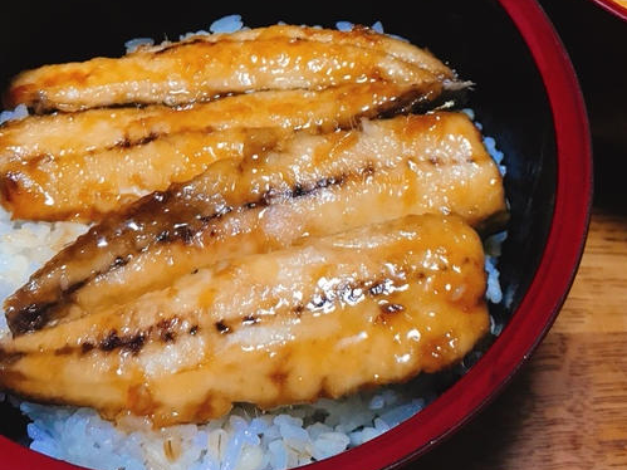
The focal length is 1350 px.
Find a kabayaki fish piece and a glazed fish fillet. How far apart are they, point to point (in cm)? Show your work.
Kabayaki fish piece: pixel (225, 67), depth ≈ 32.5 cm
Glazed fish fillet: pixel (269, 210), depth ≈ 29.9 cm
Gap across the image ≈ 3.6 cm
Depth gap = 32.5 - 29.9 = 2.6 cm
Total distance = √(gap across the image² + depth gap²) = √(3.6² + 2.6²) = 4.4 cm
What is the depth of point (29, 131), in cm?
31.3
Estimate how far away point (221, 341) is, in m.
0.28
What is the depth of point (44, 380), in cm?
27.8
